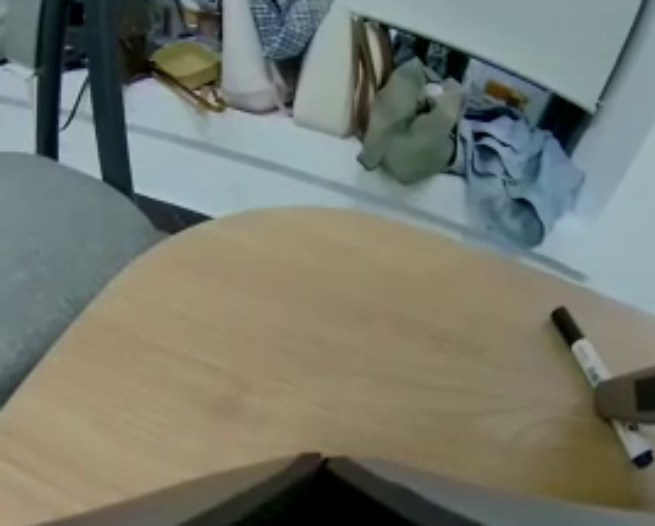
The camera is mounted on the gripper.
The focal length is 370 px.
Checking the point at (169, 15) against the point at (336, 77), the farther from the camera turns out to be the point at (169, 15).
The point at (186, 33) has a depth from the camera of 122 cm.
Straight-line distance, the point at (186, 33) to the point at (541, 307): 147 cm.
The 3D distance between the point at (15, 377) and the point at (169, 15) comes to 147 cm.
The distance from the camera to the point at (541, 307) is 31 cm.
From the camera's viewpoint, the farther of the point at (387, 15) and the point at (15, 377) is the point at (387, 15).
